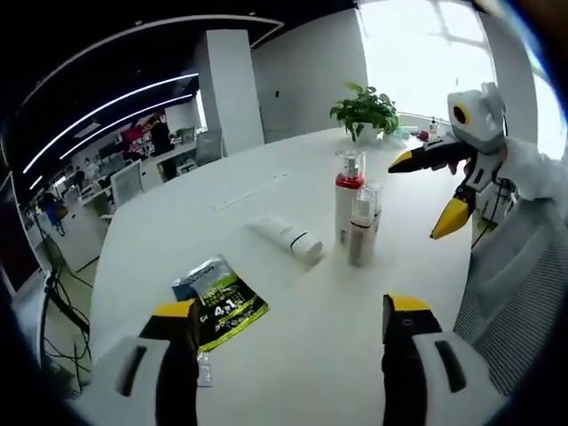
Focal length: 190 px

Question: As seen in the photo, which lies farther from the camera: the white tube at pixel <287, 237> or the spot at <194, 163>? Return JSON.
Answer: {"estimate": "spot at <194, 163>"}

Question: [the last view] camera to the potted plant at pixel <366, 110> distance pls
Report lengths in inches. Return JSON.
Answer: {"estimate_in": 31.0}

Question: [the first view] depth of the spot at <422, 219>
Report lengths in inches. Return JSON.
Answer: {"estimate_in": 13.4}

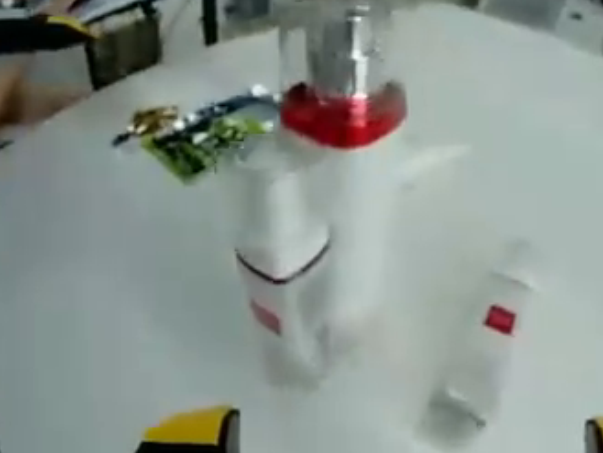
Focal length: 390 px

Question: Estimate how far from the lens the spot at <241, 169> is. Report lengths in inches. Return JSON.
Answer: {"estimate_in": 4.8}

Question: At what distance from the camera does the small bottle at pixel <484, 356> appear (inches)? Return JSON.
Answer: {"estimate_in": 6.1}

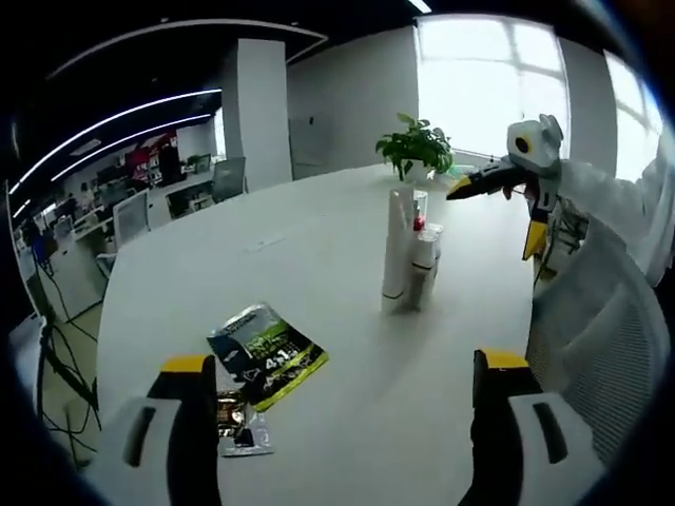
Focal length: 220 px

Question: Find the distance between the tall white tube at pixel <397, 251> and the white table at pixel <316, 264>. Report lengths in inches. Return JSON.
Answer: {"estimate_in": 8.6}

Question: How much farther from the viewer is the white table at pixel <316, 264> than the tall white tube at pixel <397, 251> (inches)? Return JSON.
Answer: {"estimate_in": 7.1}

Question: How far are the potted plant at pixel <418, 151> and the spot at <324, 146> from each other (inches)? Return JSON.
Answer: {"estimate_in": 97.5}

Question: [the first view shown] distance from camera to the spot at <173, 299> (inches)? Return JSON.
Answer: {"estimate_in": 9.9}

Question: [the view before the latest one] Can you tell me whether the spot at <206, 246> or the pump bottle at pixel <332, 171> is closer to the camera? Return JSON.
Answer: {"estimate": "pump bottle at pixel <332, 171>"}

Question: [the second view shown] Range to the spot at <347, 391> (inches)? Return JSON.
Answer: {"estimate_in": 7.0}

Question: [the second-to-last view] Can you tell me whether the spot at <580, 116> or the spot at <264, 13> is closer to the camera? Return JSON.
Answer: {"estimate": "spot at <580, 116>"}

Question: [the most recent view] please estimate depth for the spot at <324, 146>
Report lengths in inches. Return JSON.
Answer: {"estimate_in": 119.4}

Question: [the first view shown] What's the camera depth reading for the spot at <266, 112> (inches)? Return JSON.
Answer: {"estimate_in": 132.5}

